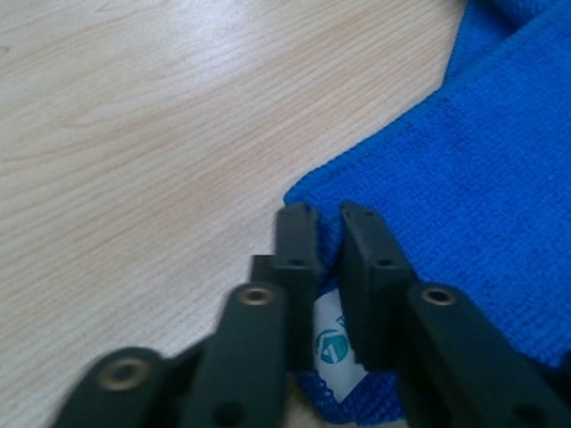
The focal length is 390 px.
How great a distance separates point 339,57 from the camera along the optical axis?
155mm

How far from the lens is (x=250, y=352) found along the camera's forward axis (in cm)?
5.7

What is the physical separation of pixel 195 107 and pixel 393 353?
106 millimetres

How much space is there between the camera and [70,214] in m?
0.12

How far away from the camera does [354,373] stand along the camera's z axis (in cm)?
8.4

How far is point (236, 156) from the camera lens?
0.13 m

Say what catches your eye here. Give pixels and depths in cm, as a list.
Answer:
- small white label (334, 343): 8.6 cm

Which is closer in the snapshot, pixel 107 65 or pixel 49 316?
pixel 49 316

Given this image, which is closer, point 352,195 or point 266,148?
point 352,195

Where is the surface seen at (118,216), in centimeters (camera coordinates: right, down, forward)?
(-5.1, 0.1, 11.8)

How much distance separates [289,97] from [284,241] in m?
0.08

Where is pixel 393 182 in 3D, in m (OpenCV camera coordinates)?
(0.031, -0.009, 0.110)

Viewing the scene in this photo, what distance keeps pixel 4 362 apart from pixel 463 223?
0.12 m

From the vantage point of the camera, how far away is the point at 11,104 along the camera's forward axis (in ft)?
0.45

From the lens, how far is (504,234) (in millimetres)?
100

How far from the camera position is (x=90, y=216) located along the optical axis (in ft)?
0.38

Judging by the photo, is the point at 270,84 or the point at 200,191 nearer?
the point at 200,191

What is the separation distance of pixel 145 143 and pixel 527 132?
125mm
